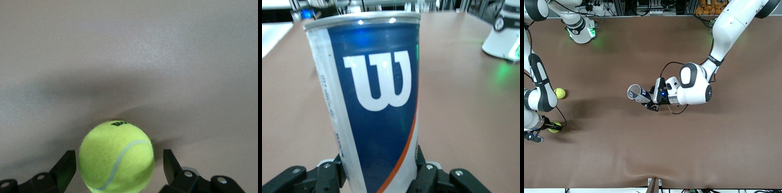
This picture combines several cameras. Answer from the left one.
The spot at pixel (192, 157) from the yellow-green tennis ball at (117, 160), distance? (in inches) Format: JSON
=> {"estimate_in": 4.2}
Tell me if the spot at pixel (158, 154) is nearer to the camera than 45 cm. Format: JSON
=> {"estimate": true}
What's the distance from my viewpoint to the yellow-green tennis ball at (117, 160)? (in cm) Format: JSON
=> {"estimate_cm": 11.9}
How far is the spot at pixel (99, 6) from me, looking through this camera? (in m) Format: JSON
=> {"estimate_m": 0.155}
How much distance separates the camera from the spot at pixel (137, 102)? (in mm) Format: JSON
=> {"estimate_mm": 171}
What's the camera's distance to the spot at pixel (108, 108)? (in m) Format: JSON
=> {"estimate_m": 0.170}
